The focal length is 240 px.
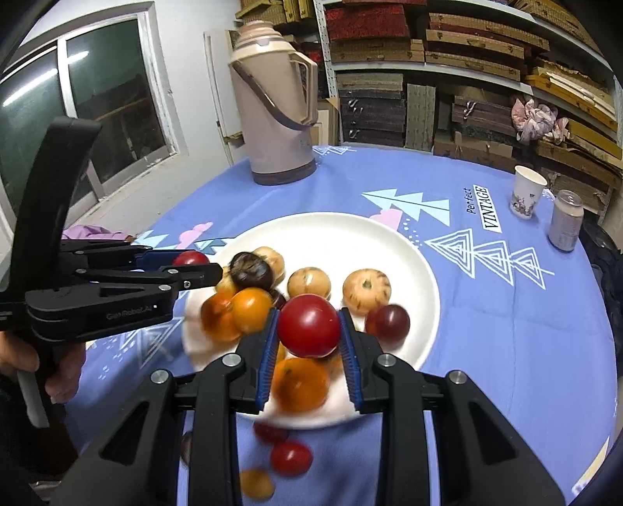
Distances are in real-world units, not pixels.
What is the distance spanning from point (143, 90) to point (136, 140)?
1.077 ft

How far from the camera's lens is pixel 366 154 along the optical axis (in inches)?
22.30

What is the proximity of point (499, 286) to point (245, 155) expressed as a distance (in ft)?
5.67

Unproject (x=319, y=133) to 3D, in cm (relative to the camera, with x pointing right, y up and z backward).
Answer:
(6.6, 71.6, -126.5)

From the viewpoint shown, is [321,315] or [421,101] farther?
[421,101]

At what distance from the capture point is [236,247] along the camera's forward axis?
29.9 cm

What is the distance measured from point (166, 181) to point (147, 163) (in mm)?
181

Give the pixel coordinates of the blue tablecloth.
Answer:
(506,350)

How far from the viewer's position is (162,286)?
111 millimetres

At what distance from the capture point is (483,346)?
0.580ft

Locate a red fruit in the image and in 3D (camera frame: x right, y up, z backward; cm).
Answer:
(291, 458), at (-1.1, -13.9, -12.0)

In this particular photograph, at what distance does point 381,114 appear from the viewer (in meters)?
1.14

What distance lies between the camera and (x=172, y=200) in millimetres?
1240

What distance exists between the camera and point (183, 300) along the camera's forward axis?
0.28 metres

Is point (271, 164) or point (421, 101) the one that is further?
point (421, 101)

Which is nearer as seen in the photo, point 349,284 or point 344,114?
point 349,284

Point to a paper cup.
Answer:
(527, 193)

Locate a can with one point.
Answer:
[567, 220]

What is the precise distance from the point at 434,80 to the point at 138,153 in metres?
1.72

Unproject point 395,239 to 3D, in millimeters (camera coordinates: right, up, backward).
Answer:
(101, 19, -262)

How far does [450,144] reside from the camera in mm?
1032
